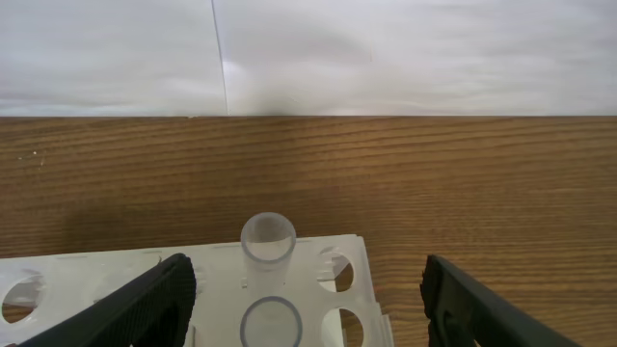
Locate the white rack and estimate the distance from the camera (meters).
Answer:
(217, 275), 0.127 meters

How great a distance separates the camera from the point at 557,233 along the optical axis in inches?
10.19

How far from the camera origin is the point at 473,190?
0.892ft

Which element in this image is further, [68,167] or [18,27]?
[68,167]

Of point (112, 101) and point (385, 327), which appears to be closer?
point (385, 327)

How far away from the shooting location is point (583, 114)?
1.087 ft

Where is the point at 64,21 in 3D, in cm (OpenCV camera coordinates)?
(-15.5, -9.9, 19.8)

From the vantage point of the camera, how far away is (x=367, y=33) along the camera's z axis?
0.744ft

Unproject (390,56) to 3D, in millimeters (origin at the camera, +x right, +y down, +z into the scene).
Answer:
(64, -94, 245)

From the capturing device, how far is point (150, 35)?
0.694 feet

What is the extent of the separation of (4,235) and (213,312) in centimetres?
19.2

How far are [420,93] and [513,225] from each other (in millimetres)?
136

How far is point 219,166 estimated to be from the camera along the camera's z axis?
0.841 ft

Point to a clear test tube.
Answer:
(267, 239)

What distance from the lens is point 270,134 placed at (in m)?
0.278

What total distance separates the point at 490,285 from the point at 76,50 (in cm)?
33.9

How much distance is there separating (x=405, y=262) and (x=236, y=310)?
0.149 metres

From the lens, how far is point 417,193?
0.264m

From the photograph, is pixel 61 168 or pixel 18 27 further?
pixel 61 168
